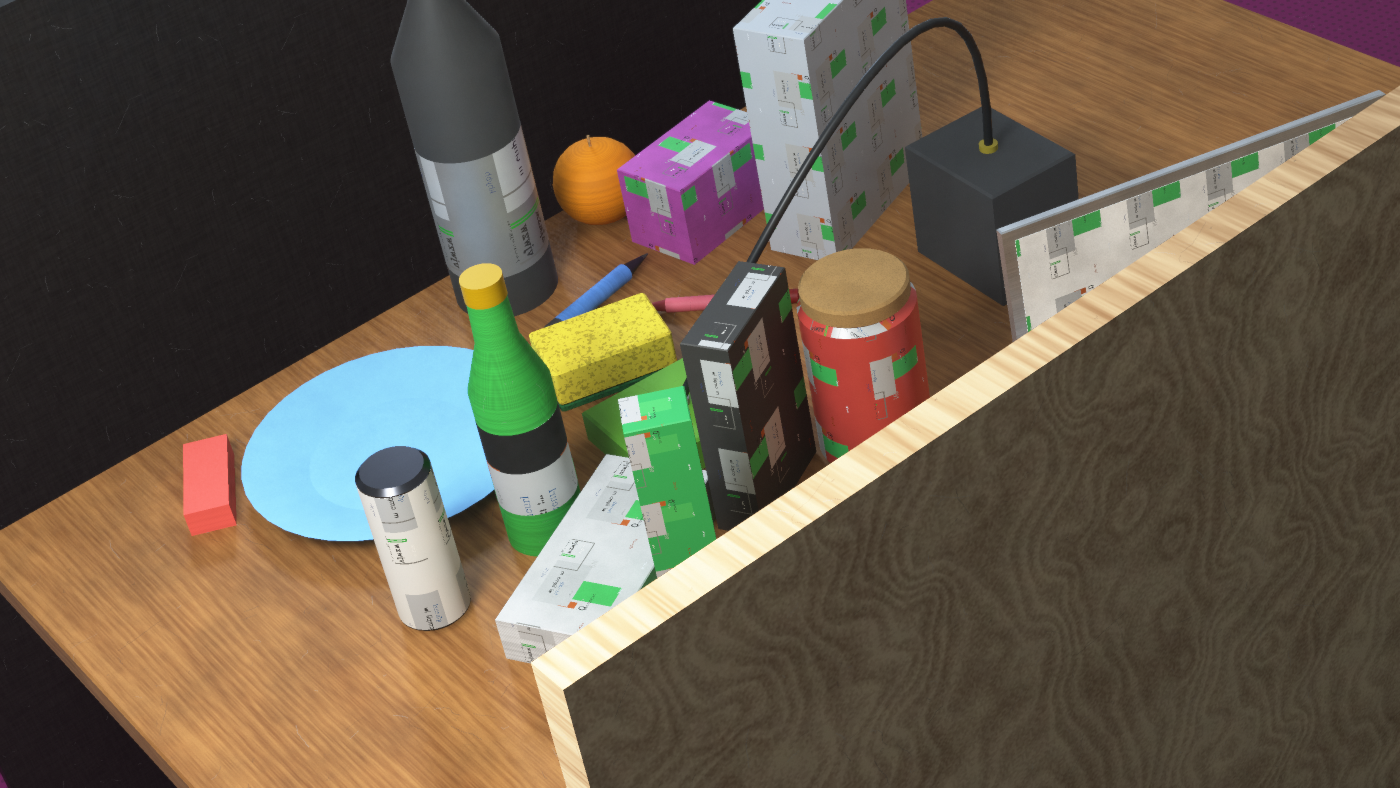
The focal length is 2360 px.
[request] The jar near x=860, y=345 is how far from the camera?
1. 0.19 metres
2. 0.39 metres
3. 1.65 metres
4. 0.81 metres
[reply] 3
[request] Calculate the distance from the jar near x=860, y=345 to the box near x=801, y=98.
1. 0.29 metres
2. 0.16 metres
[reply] 1
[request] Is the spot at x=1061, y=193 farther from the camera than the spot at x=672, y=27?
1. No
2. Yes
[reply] 1
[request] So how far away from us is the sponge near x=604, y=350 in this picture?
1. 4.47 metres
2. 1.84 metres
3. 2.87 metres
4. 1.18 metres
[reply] 2
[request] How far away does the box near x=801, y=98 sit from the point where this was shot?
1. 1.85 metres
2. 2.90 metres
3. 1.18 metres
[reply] 1
